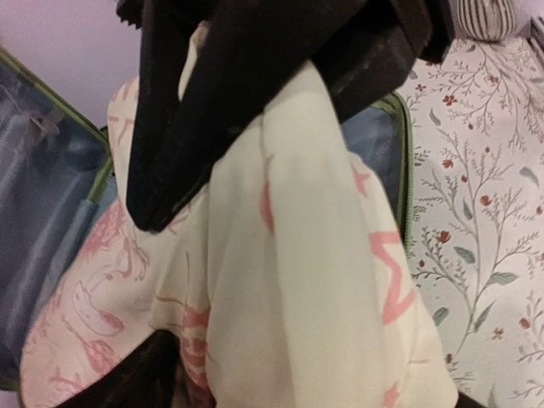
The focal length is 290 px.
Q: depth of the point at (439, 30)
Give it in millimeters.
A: ~64 millimeters
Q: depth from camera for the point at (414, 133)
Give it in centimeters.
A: ~29.8 centimeters
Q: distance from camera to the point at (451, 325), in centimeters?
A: ~18.7 centimeters
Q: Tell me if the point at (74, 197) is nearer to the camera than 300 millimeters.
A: Nope
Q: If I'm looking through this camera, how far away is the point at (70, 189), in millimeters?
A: ~436 millimeters
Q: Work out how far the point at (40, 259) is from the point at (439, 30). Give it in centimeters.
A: ~55.4 centimeters
